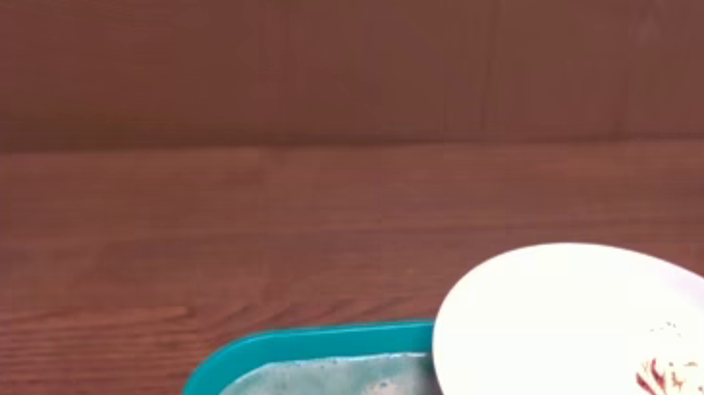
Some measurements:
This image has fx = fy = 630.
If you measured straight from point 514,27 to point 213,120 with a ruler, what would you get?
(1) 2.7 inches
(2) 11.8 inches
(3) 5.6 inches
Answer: 2
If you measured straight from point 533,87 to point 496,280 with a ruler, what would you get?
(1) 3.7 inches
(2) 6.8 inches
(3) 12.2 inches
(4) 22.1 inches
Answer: 3
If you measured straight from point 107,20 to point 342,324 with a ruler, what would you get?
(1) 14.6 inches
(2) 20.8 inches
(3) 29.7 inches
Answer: 1
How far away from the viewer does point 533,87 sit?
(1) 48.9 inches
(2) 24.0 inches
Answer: 2
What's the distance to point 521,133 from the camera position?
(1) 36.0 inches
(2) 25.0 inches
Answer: 2
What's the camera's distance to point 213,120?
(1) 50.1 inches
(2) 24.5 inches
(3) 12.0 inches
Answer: 2
